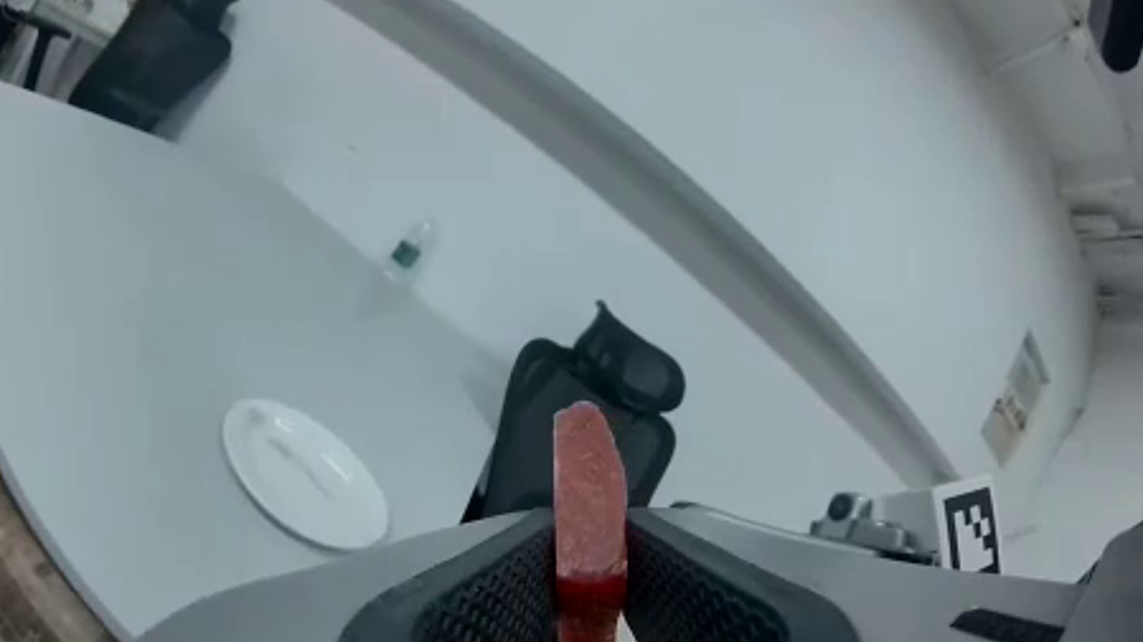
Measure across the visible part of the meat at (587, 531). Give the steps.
Actual size ~ 2.0 cm
Edge pixels: (554, 531), (626, 531)
Apparent size = 626 - 554 = 72 px
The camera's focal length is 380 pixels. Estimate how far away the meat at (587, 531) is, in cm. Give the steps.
Distance from the camera = focal length * actual size / apparent size = 380 * 2.0 / 72 = 10.6 cm
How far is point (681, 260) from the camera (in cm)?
107.8
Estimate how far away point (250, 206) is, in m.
0.657
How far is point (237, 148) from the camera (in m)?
0.944
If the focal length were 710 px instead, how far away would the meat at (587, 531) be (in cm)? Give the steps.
Distance from the camera = focal length * actual size / apparent size = 710 * 2.0 / 72 = 19.7 cm
